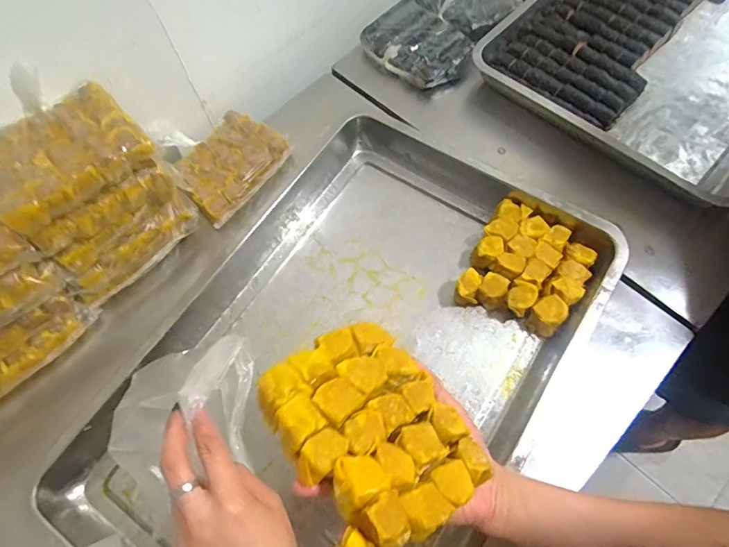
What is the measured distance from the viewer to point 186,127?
0.64m

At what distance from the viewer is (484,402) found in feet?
1.67

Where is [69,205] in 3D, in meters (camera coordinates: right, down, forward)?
(-0.293, -0.068, 0.467)

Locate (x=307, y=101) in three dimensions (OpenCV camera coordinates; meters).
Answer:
(-0.088, -0.265, 0.724)

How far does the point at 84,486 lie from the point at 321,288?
1.071ft

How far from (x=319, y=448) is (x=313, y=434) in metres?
0.01

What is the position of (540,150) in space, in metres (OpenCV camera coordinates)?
(0.248, -0.173, 0.658)

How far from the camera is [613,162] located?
61.4cm

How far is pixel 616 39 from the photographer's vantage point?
0.69m

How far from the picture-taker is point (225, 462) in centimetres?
31.4

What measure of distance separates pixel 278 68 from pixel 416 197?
295mm

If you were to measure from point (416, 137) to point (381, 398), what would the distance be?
375 millimetres

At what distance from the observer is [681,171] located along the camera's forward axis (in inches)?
24.32

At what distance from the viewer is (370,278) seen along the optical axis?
574mm

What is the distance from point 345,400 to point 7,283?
0.35 meters

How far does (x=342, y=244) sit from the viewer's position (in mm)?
597

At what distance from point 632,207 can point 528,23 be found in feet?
1.08

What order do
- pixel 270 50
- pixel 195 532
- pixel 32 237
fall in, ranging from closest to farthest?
pixel 195 532 → pixel 32 237 → pixel 270 50

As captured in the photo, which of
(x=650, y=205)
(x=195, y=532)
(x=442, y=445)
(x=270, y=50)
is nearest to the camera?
(x=195, y=532)

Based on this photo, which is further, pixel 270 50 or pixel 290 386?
pixel 270 50

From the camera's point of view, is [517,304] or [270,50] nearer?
[517,304]

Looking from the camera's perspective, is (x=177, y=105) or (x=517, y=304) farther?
(x=177, y=105)

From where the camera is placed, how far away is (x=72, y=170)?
463mm
